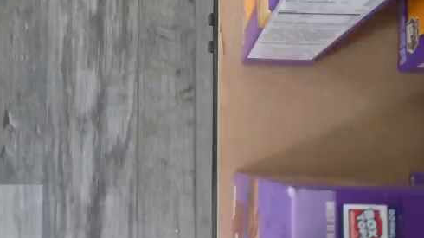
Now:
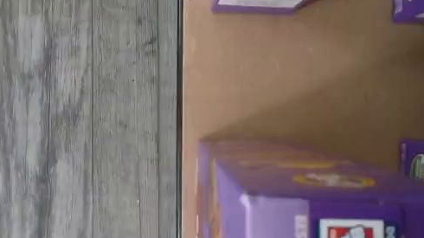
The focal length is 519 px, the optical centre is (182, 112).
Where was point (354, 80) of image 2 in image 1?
[367, 121]
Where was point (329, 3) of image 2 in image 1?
[342, 56]
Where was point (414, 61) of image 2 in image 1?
[419, 105]
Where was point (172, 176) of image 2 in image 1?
[207, 209]
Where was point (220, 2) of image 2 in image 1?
[249, 56]
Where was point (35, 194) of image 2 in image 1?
[86, 223]
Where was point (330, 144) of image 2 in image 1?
[347, 177]
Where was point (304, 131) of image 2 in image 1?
[324, 166]
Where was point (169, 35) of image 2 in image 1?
[204, 84]
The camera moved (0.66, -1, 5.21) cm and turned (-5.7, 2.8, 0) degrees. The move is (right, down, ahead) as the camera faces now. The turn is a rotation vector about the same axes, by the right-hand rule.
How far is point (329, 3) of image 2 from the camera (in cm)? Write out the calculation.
Match in image 1: (342, 56)
Lens distortion: small
With the camera's turn undone = (342, 56) rotated by (5.7, -2.8, 0) degrees = (317, 4)
Parallax in x = 317 − 329 = -12 px
Pixels from centre = 317 − 182 = 135 px
Depth = (focal length × move right − pixels from centre × move ahead) / parallax = (519 × 0.66 − 135 × 5.21) / (-12) = (342.54 − 703.35) / (-12) = -360.81 / (-12) = 30.1 cm
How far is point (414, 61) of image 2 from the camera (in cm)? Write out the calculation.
Match in image 1: (419, 105)
Lens distortion: small
With the camera's turn undone = (419, 105) rotated by (5.7, -2.8, 0) degrees = (390, 54)
Parallax in x = 390 − 414 = -24 px
Pixels from centre = 390 − 182 = 208 px
Depth = (focal length × move right − pixels from centre × move ahead) / parallax = (519 × 0.66 − 208 × 5.21) / (-24) = (342.54 − 1083.68) / (-24) = -741.14 / (-24) = 30.9 cm
